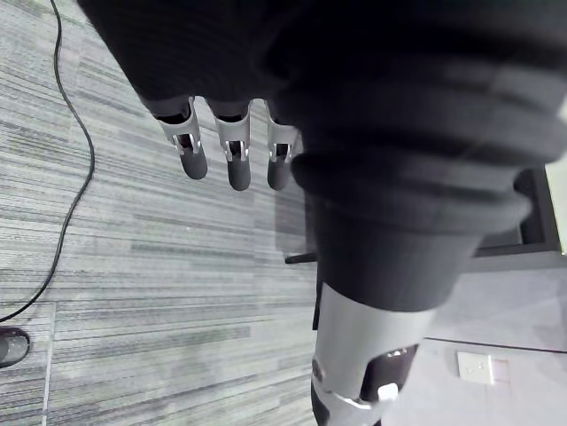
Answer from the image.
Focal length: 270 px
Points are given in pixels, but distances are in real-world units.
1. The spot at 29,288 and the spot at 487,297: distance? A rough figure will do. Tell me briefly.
About 120 cm.
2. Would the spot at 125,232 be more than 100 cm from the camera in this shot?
No
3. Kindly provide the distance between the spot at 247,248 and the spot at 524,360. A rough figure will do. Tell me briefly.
88 cm or so.
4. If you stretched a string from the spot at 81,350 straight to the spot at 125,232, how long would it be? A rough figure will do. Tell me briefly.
My estimate is 24 cm.
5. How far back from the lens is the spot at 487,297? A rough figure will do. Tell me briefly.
Roughly 89 cm.
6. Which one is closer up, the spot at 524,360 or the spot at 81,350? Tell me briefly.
It looks like the spot at 81,350 is nearer.
